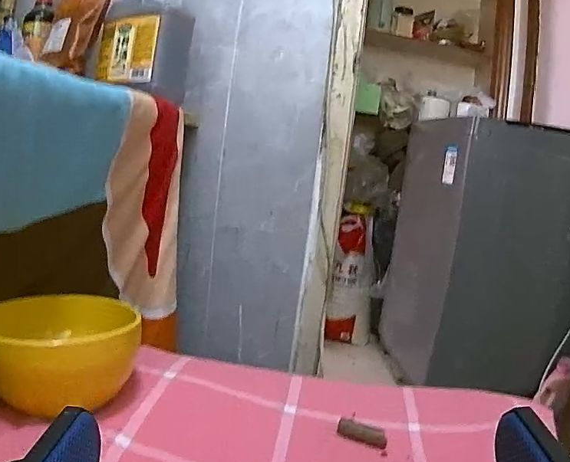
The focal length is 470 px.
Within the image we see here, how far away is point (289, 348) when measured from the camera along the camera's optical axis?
809 millimetres

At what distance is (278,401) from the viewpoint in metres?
0.371

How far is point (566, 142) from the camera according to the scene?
3.569 ft

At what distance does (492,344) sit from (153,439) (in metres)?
1.118

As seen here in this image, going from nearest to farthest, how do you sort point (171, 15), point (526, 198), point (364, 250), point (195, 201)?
point (171, 15), point (195, 201), point (526, 198), point (364, 250)

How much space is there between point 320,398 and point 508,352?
39.76 inches

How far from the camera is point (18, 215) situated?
0.306 metres

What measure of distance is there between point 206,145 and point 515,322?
0.945 m

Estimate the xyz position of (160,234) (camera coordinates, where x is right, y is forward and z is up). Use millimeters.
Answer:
(-161, 597, -3)

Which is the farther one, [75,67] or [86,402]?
[75,67]

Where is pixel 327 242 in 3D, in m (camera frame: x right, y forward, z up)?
(0.070, 0.785, -0.019)

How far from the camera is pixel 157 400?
335mm

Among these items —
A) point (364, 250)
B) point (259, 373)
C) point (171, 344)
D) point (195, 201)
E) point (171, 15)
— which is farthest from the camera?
point (364, 250)

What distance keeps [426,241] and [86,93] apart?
3.740 feet

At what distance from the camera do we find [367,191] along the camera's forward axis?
5.727 feet

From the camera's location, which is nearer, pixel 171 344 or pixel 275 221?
pixel 171 344

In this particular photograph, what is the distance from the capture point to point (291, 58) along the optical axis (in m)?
0.723

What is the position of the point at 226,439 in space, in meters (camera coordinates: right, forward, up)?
(-0.042, 0.309, -0.147)

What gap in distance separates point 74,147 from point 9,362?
176 millimetres

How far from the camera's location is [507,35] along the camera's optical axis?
1.794m

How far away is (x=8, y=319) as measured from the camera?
33.3cm

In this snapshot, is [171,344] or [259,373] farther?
[171,344]

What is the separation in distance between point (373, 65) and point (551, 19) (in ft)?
2.635
